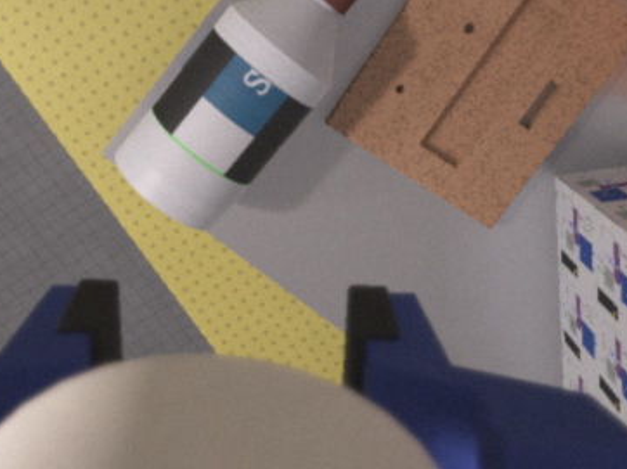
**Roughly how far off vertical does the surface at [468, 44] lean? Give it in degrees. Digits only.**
90

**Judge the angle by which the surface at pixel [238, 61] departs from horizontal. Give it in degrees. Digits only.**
26

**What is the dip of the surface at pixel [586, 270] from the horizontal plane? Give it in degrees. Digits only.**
90

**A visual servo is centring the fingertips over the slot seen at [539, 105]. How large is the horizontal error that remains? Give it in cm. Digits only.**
16

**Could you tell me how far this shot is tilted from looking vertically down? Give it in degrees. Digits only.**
21

